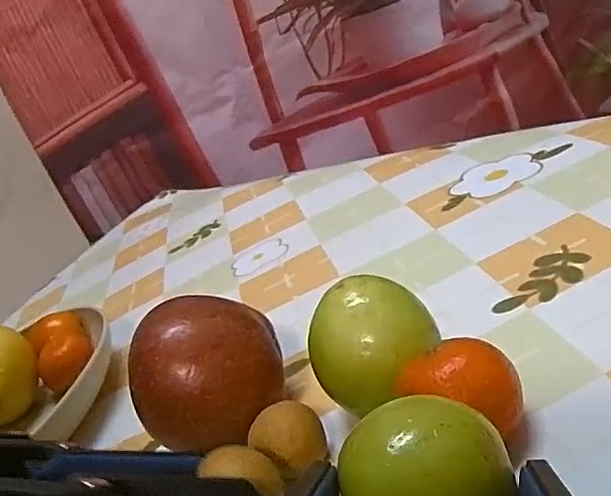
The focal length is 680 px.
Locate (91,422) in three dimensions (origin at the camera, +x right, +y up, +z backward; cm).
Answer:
(-11.5, -8.8, -34.1)

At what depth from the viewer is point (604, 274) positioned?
0.808 feet

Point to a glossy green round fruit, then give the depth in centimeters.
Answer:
(427, 490), 12.8 centimeters

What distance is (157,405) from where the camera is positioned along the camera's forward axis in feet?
0.779

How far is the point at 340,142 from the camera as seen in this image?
0.959 metres

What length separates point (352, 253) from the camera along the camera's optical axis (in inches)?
14.70

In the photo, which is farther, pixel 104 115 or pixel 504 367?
pixel 104 115

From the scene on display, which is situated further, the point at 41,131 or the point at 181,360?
the point at 41,131

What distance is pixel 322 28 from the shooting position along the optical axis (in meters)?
0.898

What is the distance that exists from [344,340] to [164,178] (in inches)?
29.82

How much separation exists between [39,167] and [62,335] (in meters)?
0.917

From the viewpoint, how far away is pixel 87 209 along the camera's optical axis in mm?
938

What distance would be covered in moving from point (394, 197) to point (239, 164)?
0.554 metres

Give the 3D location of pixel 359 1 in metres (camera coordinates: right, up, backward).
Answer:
(0.064, 0.335, -0.889)

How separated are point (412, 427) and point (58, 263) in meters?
1.242

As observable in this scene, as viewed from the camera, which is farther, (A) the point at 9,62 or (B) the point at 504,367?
(A) the point at 9,62

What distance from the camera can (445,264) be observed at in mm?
313

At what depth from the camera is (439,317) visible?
0.276 metres

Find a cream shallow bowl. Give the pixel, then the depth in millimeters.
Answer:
[79,391], 323 millimeters
